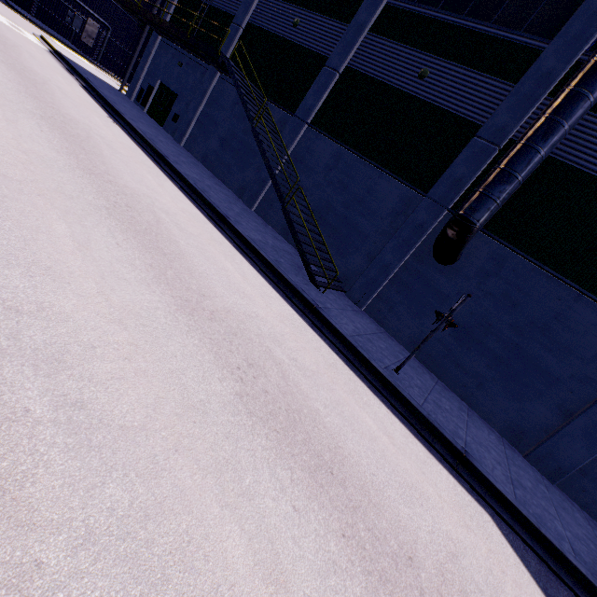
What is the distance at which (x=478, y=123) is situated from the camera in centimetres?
1080

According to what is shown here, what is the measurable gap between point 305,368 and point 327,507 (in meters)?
2.63

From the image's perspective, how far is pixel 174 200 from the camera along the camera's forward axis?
968 centimetres

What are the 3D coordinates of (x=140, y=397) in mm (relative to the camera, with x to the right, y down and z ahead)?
(-1665, 1046, 3143)

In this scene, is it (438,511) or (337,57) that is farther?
(337,57)

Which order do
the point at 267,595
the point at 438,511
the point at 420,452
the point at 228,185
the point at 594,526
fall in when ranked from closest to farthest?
the point at 267,595
the point at 438,511
the point at 420,452
the point at 594,526
the point at 228,185

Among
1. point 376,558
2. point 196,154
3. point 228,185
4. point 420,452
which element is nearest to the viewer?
point 376,558

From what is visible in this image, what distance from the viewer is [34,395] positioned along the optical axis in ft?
8.34

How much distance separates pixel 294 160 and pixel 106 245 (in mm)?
11792

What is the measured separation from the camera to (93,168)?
757 centimetres

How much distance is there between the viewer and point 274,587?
2.49m

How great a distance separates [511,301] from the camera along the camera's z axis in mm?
9961

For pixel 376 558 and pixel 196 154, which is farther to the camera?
pixel 196 154

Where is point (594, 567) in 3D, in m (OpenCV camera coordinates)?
(5.99, 5.44, 6.04)

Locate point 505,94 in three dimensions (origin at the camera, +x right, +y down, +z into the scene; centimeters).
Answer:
(723, -713, 1045)

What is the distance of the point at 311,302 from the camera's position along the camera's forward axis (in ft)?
28.8

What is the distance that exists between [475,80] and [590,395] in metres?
11.3

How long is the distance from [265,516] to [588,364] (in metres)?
10.8

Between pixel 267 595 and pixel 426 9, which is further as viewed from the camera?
pixel 426 9

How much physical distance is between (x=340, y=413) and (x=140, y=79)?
27.8 metres

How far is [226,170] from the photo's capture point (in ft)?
56.3

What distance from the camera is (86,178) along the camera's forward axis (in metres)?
6.78

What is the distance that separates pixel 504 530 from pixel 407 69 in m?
15.3
